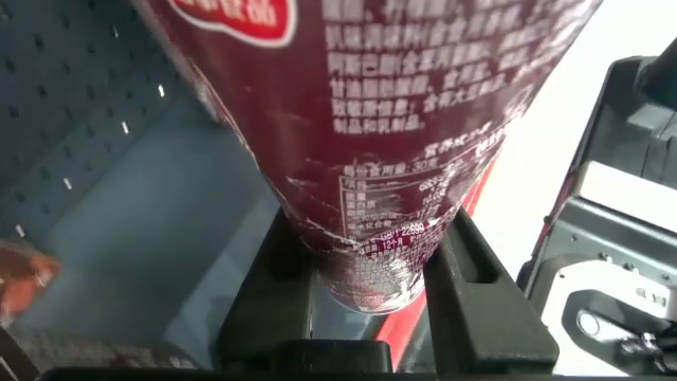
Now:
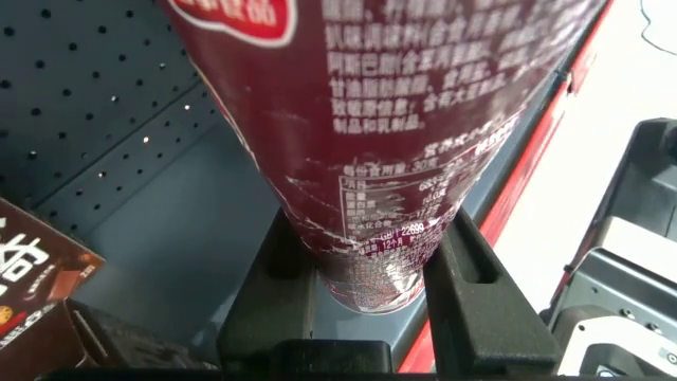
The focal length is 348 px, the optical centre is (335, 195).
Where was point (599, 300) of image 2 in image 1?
[578, 246]
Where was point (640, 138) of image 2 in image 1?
[613, 79]
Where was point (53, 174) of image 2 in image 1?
out of view
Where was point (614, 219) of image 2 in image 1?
[590, 164]
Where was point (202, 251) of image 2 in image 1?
[165, 243]
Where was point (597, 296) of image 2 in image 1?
[576, 244]
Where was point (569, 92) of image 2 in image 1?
hidden
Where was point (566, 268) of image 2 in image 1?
[546, 219]
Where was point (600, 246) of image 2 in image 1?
[578, 193]
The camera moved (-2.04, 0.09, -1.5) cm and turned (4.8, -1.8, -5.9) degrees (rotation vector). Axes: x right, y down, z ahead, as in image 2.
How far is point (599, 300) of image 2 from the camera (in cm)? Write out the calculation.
Same point in image 1: (578, 246)
Lens distortion: small
With the camera's turn undone = (578, 246) rotated by (-4.8, 1.8, 5.9) degrees = (591, 304)
Parallax in x = 591 - 599 = -8 px, too small to triangulate
Depth by eye ≈ 37.5 cm
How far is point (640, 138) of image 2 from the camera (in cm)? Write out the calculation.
Same point in image 1: (613, 79)
Lens distortion: small
With the camera's turn undone = (613, 79) rotated by (-4.8, 1.8, 5.9) degrees = (634, 138)
Parallax in x = 634 - 640 = -6 px, too small to triangulate
Depth by eye ≈ 46.1 cm
